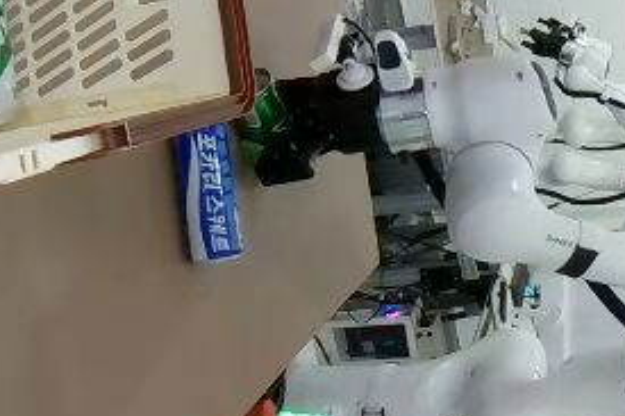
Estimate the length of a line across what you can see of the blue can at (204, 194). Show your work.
True span ≈ 5.1 cm
Endpoints: (183, 198), (237, 190)
Span in pixels = sqrt((237 - 183)^2 + (198 - 190)^2) = 55 px
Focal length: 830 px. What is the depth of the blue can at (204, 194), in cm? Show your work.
Depth = focal length * true span / span in pixels = 830 * 5.1 / 55 = 77.0 cm
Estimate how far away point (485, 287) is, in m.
3.18
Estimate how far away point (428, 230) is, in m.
2.89
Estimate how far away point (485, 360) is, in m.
1.15
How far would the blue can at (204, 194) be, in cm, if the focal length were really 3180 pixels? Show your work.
Depth = focal length * true span / span in pixels = 3180 * 5.1 / 55 = 294.9 cm
